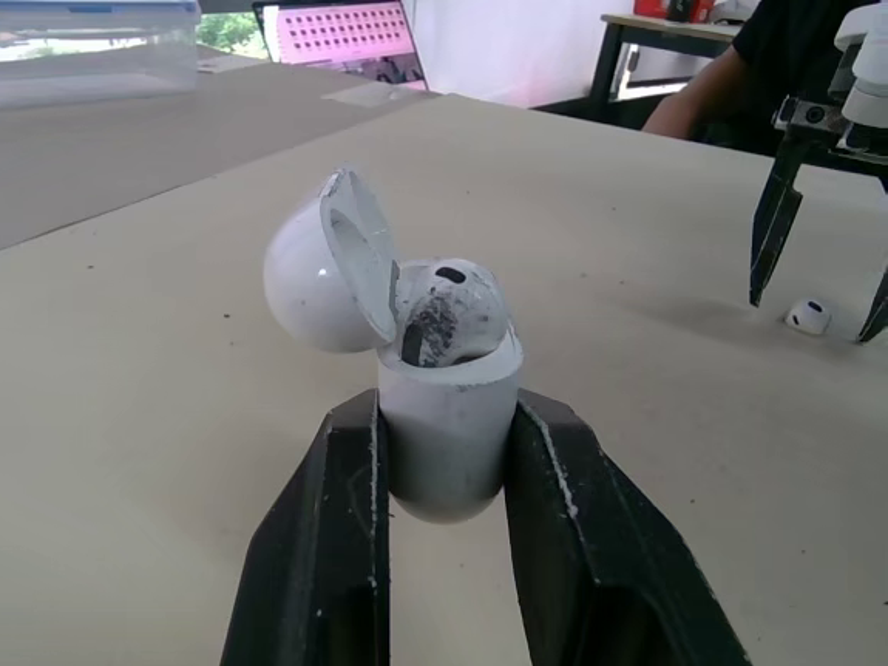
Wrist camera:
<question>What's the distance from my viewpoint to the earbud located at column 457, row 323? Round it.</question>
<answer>8 centimetres.</answer>
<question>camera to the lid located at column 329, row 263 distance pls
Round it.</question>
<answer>7 centimetres.</answer>
